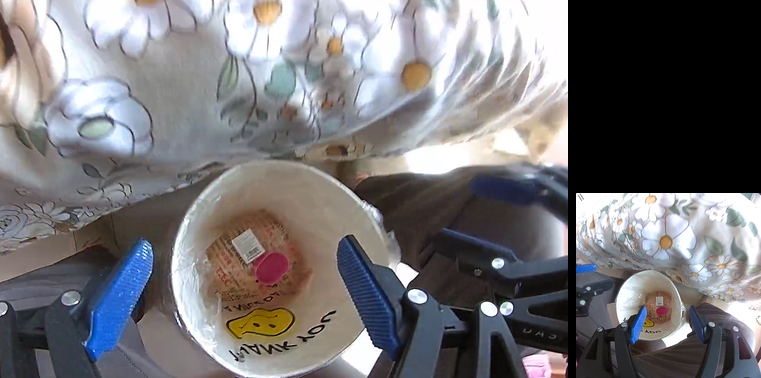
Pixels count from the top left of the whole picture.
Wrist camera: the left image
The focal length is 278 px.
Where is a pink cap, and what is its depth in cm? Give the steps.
Position in the image: (271, 269)
Opposite edges: (257, 281), (284, 255)
Span in pixels = sqrt((284 - 257)^2 + (281 - 255)^2) = 37 px
Physical span ≈ 6.8 cm
Distance = focal length * physical span / span in pixels = 278 * 6.8 / 37 = 51.1 cm
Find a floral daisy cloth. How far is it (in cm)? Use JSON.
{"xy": [199, 26], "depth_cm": 9.6}
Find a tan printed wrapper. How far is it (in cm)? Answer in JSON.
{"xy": [244, 253], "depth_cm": 48.3}
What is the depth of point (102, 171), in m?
0.148
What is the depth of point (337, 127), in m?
0.156
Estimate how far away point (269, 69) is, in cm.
11.3
